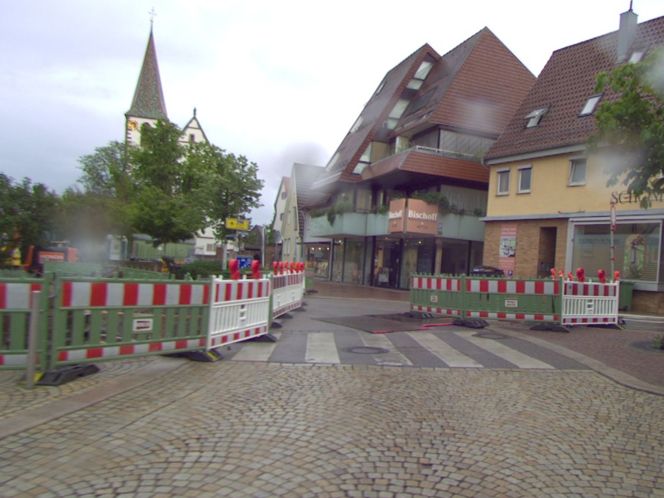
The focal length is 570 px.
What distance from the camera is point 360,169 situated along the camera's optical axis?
34.8 meters

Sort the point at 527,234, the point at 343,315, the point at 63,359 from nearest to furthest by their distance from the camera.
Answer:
the point at 63,359
the point at 343,315
the point at 527,234

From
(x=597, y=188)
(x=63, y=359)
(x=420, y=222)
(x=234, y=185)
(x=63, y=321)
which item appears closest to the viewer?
(x=63, y=359)

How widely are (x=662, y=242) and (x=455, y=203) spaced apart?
12.1 meters

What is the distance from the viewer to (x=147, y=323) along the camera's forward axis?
15691 mm

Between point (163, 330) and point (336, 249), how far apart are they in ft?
83.2

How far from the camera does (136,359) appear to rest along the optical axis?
283 inches

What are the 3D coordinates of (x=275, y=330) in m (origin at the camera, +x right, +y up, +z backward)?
(-1.10, -1.55, -11.37)

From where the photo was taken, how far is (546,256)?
2389 cm

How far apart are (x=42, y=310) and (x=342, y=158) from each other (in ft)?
103

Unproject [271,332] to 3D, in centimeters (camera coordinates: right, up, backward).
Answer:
(-114, -155, -1116)

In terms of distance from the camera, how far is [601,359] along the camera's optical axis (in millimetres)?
7949

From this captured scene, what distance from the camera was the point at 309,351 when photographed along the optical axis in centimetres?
872

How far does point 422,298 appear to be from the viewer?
14.3 metres

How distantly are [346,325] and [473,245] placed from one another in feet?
77.6

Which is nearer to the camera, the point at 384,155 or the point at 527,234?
the point at 527,234

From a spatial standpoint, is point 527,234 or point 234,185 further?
point 234,185

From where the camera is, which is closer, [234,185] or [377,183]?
[234,185]

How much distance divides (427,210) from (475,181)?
12.9 feet

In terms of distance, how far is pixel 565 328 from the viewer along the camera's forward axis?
462 inches

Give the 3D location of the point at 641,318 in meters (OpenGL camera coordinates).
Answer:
(8.87, -1.91, -15.72)

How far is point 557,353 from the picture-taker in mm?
8830

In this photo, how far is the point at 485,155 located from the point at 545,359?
19.7 metres
